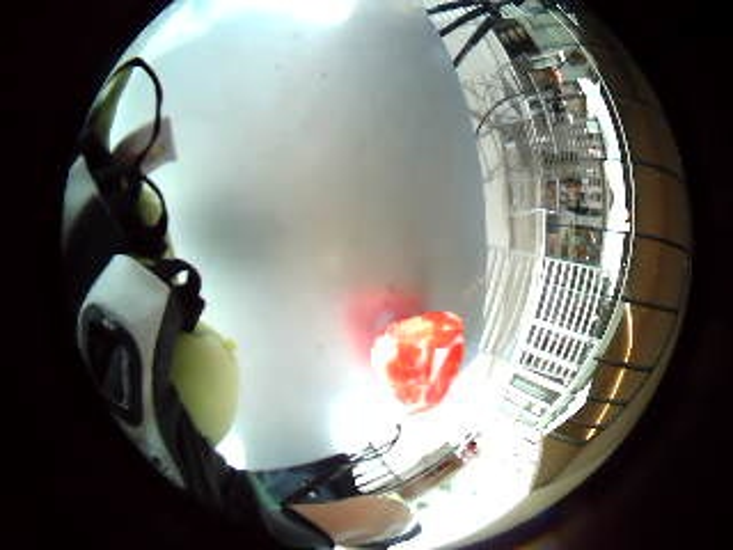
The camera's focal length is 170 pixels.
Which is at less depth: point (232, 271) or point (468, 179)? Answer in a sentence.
Point (232, 271) is closest.
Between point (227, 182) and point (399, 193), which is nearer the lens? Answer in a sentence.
It looks like point (227, 182) is nearer.
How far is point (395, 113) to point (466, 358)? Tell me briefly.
Somewhere around 40 centimetres.
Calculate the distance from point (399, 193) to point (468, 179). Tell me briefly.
Best guess: 13 centimetres.
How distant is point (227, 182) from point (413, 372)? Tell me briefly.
Approximately 18 centimetres.
